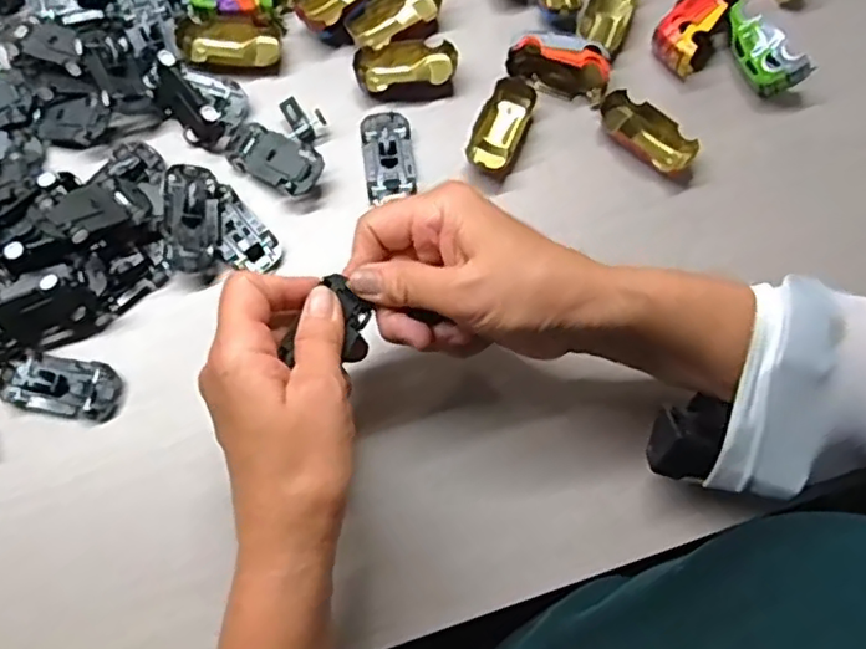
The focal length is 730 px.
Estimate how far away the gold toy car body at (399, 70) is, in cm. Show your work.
Edges: (353, 68), (457, 66)
Physical size ≈ 6.7 cm
Size in pixels = √((457 - 353)² + (68 - 66)²) = 104 px
Depth = focal length · physical size / size in pixels = 730 · 6.7 / 104 = 47.0 cm
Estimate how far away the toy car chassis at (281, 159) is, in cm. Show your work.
Edges: (232, 135), (318, 181)
Physical size ≈ 5.9 cm
Size in pixels = √((318 - 232)² + (181 - 135)²) = 98 px
Depth = focal length · physical size / size in pixels = 730 · 5.9 / 98 = 43.9 cm
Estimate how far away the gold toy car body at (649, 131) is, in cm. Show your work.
Edges: (599, 105), (692, 171)
Physical size ≈ 7.1 cm
Size in pixels = √((692 - 599)² + (171 - 105)²) = 114 px
Depth = focal length · physical size / size in pixels = 730 · 7.1 / 114 = 45.5 cm
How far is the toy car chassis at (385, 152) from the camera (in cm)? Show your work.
Edges: (382, 112), (394, 198)
Physical size ≈ 5.4 cm
Size in pixels = √((394 - 382)² + (198 - 112)²) = 87 px
Depth = focal length · physical size / size in pixels = 730 · 5.4 / 87 = 45.3 cm
